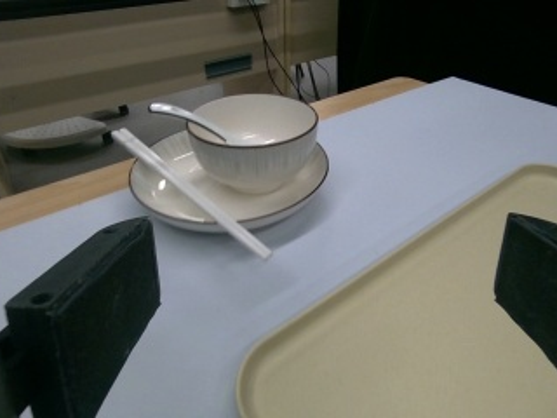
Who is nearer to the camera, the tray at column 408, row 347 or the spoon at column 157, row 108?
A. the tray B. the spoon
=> A
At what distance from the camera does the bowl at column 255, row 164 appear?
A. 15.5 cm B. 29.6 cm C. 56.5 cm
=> B
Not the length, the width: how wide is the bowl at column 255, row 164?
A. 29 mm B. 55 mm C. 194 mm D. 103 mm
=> D
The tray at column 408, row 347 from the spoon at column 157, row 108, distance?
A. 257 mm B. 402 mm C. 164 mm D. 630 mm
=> A
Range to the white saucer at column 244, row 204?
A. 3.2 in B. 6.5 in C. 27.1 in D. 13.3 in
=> D
